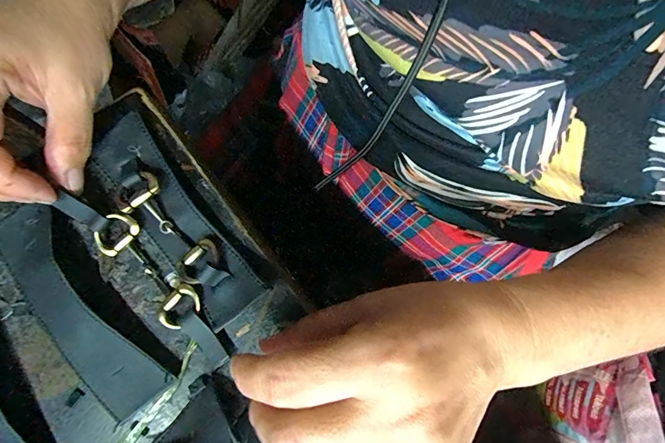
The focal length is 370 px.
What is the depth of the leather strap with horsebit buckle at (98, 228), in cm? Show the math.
Endpoints: (59, 192), (226, 355)
Real size: about 12.7 cm
Size in the image = sqrt((226 - 59)^2 + (355 - 192)^2) = 233 px
Distance = focal length * real size / size in the image = 370 * 12.7 / 233 = 20.2 cm
